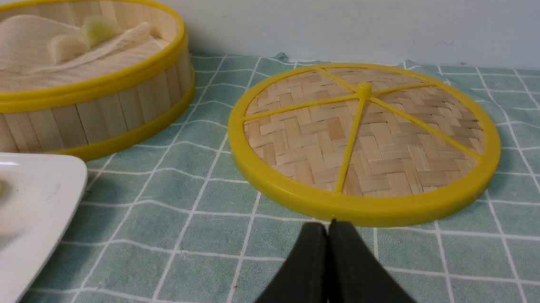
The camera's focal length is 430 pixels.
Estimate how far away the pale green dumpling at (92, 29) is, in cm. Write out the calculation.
True span ≈ 4.8 cm
Endpoints: (80, 36), (114, 20)
Span in pixels = √((114 - 80)² + (36 - 20)²) = 38 px
Depth = focal length · true span / span in pixels = 430 · 4.8 / 38 = 54.3 cm
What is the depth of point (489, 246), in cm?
31.8
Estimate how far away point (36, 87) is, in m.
0.444
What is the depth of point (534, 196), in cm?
36.2
